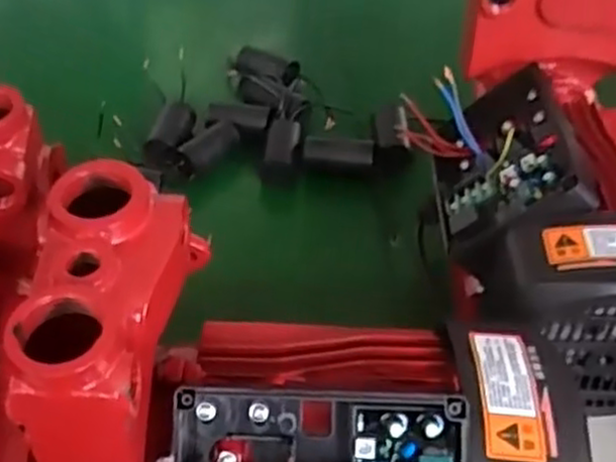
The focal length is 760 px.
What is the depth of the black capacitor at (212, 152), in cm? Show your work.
Edge pixels: (184, 166), (237, 129)
Physical size ≈ 5.5 cm
Size in the image = √((237 − 184)² + (166 − 129)²) = 65 px
Distance from the camera = focal length × physical size / size in the image = 760 × 5.5 / 65 = 64.3 cm
